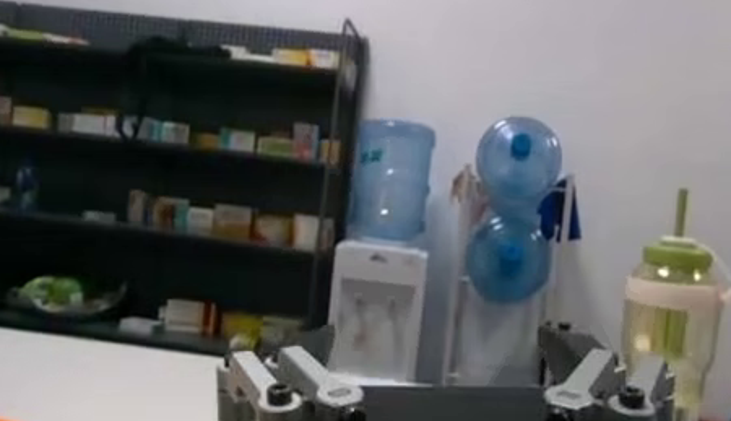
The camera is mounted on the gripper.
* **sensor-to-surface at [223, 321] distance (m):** 2.06
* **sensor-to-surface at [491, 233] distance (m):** 1.67
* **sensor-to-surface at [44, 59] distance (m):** 2.17
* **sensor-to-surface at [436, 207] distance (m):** 2.03
